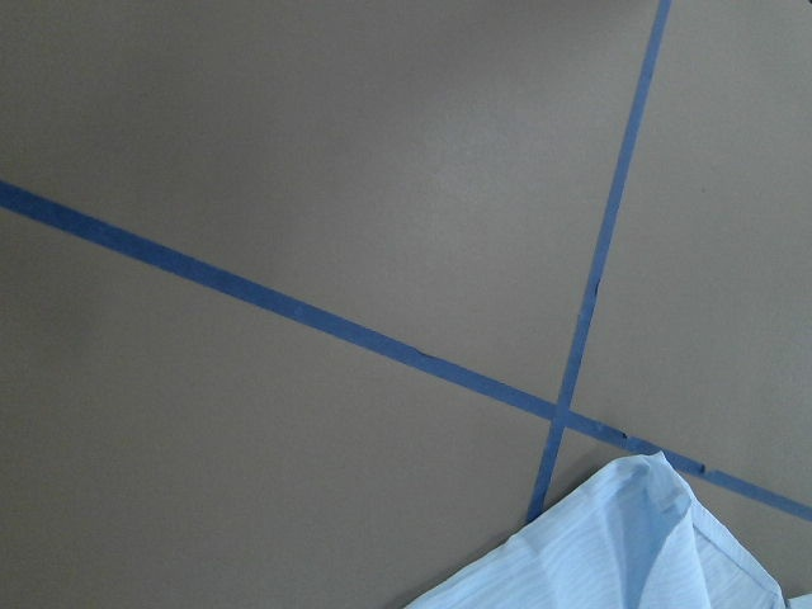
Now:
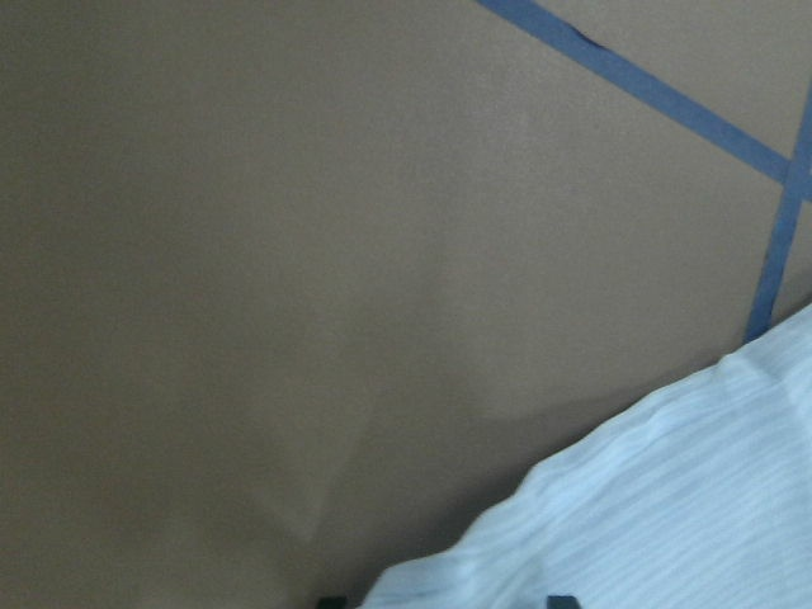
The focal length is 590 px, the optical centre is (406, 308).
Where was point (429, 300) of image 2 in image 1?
[327, 528]
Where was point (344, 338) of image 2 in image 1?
[276, 559]
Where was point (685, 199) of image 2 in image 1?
[486, 442]
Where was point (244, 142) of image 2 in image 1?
[217, 453]
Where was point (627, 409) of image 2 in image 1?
[449, 576]
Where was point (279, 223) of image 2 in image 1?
[238, 497]
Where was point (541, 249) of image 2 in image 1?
[395, 487]
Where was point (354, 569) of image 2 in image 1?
out of view
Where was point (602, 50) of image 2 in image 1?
[433, 359]
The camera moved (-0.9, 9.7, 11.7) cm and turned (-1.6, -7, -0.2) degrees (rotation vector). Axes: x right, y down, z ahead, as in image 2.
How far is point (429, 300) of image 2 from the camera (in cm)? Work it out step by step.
In image 1: (327, 528)
Lens distortion: small
Corrected for the turn = (327, 528) rotated by (1.6, 7, 0.2) degrees = (399, 507)
Disparity in y = 507 - 300 = 207 px
Pixels from centre = 507 - 308 = 199 px
Depth = (focal length * move down - pixels from centre * move ahead) / disparity = (590 * 9.7 - 199 * 11.7) / 207 = (5723 - 2328.3) / 207 = 3394.7 / 207 = 16.4 cm
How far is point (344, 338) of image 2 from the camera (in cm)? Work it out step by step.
In image 1: (276, 559)
Lens distortion: small
Corrected for the turn = (276, 559) rotated by (1.6, 7, 0.2) degrees = (350, 535)
Disparity in y = 535 - 338 = 197 px
Pixels from centre = 535 - 308 = 227 px
Depth = (focal length * move down - pixels from centre * move ahead) / disparity = (590 * 9.7 - 227 * 11.7) / 197 = (5723 - 2655.9) / 197 = 3067.1 / 197 = 15.6 cm
